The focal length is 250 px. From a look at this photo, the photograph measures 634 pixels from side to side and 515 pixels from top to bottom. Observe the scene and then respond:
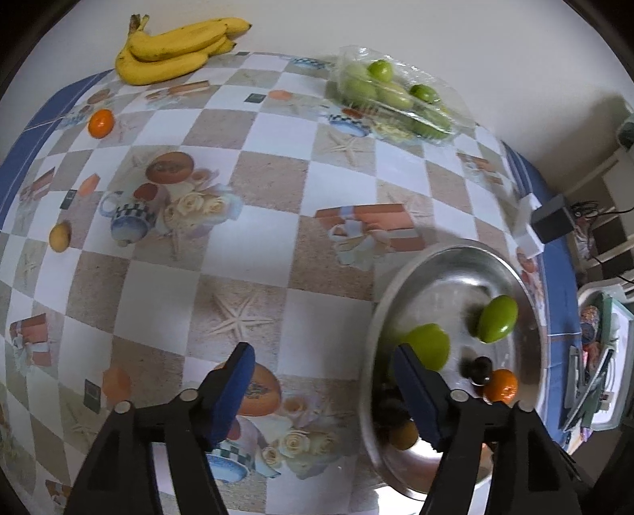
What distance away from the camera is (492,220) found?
0.849 feet

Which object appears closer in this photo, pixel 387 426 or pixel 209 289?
pixel 387 426

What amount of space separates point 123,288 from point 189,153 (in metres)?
0.136

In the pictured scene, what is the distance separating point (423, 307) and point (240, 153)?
0.700ft

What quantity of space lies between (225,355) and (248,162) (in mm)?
164

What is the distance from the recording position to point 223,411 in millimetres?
68

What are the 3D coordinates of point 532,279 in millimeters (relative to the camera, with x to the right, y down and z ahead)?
(301, 23, 246)

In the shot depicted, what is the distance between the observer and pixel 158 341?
14.2cm

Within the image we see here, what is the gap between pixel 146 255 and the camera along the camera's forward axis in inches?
6.36

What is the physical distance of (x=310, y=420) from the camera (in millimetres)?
144

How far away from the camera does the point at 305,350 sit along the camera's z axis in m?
0.163

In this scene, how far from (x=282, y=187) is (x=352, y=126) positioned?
12.4cm

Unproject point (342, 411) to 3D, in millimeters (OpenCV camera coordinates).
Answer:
(18, 109, 151)

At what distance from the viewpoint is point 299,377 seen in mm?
155

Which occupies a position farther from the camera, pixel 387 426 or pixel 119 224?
pixel 119 224

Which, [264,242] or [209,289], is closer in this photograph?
[209,289]

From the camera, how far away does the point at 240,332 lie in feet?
0.520

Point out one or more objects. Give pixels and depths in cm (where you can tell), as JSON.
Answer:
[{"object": "small yellow fruit", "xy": [60, 236]}, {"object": "bowl", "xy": [445, 278], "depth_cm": 20.2}, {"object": "small yellow-brown fruit", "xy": [403, 435], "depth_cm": 13.1}]
